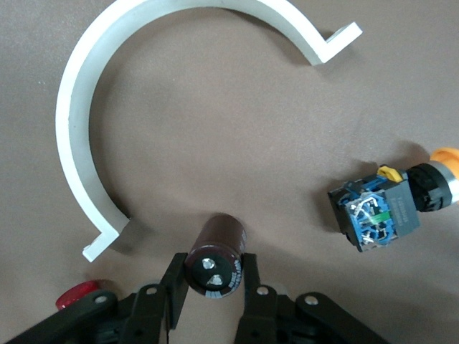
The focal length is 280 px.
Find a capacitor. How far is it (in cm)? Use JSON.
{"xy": [214, 259], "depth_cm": 13.4}
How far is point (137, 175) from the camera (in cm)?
17.6
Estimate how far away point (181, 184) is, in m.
0.18
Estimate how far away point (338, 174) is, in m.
0.18
